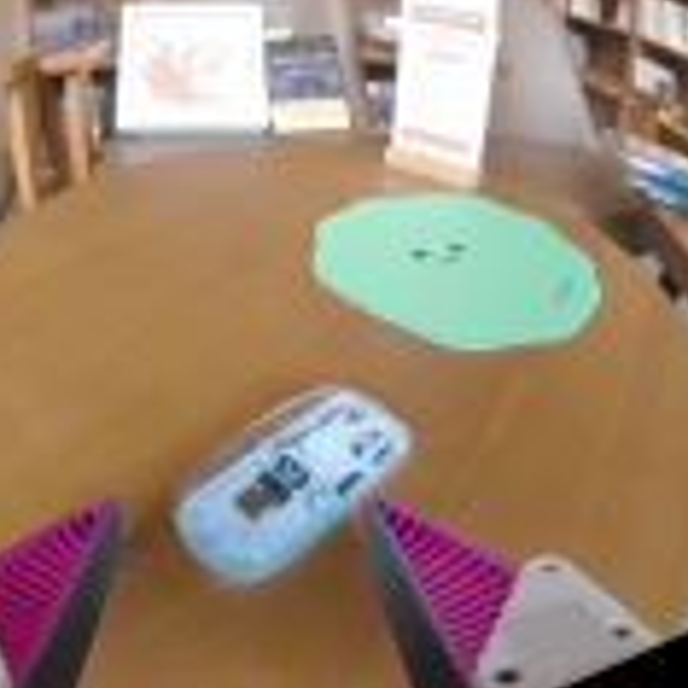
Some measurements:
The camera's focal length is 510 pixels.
### I'm trying to figure out if the spot at pixel column 580, row 37 or the spot at pixel column 335, row 72 is closer to the camera. Which?
The spot at pixel column 335, row 72.

### Depth estimate for the spot at pixel column 259, row 393, please. No need to be exact.
27 centimetres.

### Tell me the distance from the viewpoint to the spot at pixel column 475, row 603. No need to be exact.
10 centimetres.

### camera to the spot at pixel column 597, row 539 distance pls
No need to be exact.
22 centimetres.

### Does the camera see the spot at pixel column 620, row 148 from a shorter distance than the spot at pixel column 446, row 125? Return a boolean.
False

### I need the actual distance from the spot at pixel column 335, row 72 to the spot at pixel column 580, row 37, not the on-screen one. No need to be exact.
250 centimetres.

### How far does the spot at pixel column 475, row 603 sit from the spot at pixel column 259, row 393? No need to be exact.
19 centimetres.

